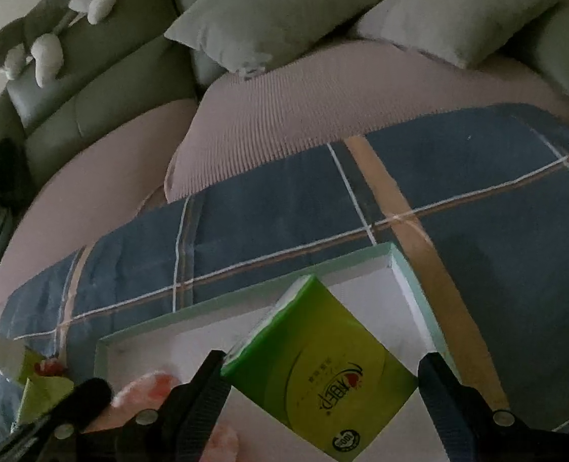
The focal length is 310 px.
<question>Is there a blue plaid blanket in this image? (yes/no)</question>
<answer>Yes</answer>
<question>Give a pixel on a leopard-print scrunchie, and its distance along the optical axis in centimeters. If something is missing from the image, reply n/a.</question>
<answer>n/a</answer>
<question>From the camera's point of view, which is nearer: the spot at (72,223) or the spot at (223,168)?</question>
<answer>spot at (223,168)</answer>
